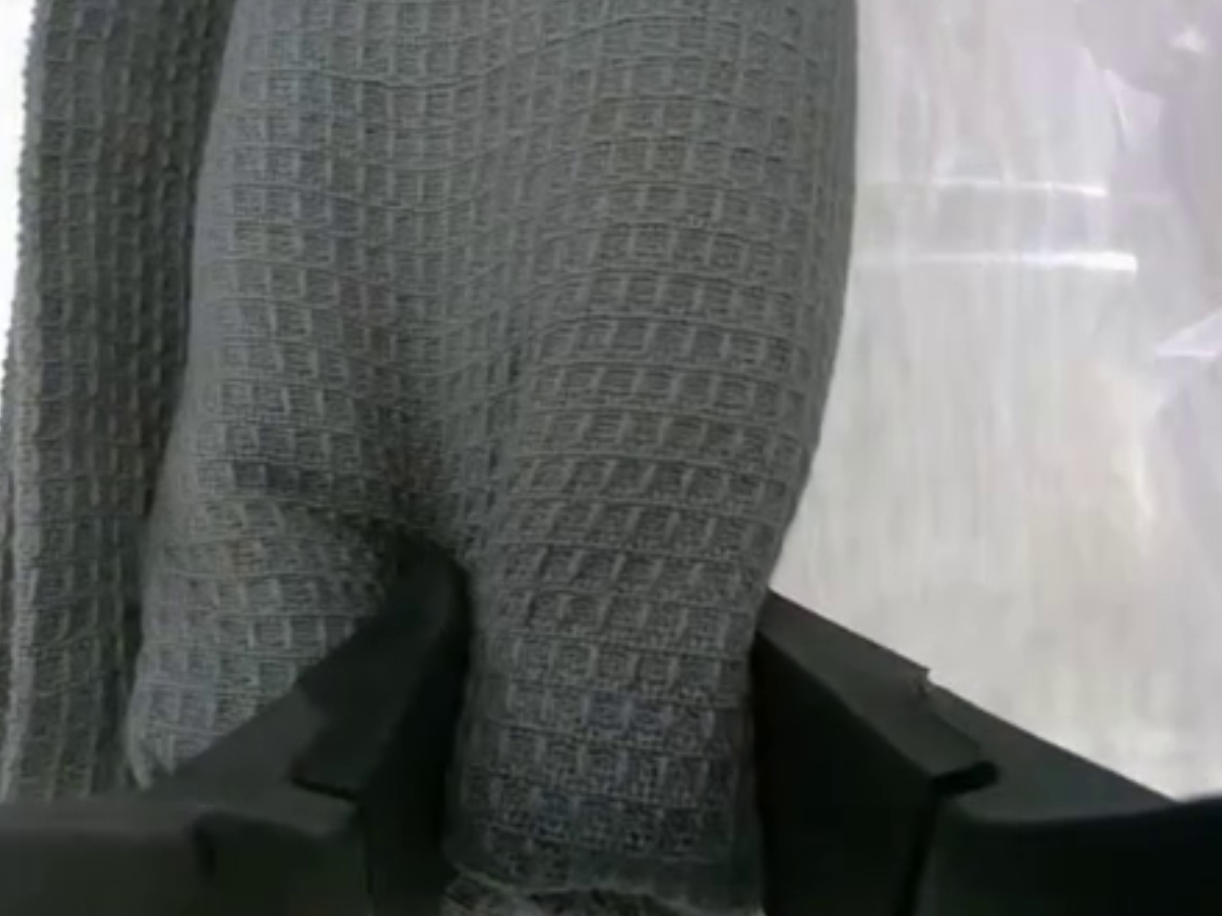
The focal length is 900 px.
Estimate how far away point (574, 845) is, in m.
0.079
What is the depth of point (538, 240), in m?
0.091
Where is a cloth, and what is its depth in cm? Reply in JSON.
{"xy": [441, 190], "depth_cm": 9.8}
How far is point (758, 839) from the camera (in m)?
0.085
